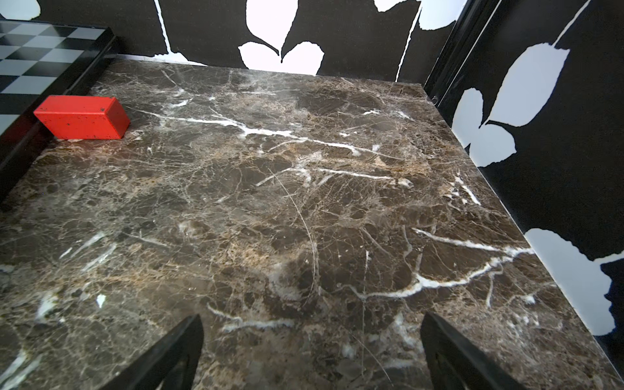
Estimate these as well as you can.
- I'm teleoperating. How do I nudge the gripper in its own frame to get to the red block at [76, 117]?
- 22.2 cm to the left, 6.1 cm up, 15.5 cm forward
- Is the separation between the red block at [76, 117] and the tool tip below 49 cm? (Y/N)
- Y
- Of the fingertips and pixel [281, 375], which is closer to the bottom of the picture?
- pixel [281, 375]
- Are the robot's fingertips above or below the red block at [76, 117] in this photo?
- below
